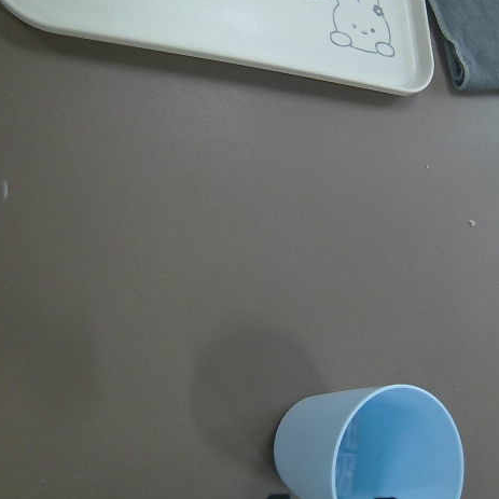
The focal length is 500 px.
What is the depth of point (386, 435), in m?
0.285
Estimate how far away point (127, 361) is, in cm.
26.2
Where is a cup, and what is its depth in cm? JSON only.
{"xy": [374, 454], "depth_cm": 29.1}
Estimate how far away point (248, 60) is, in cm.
32.2
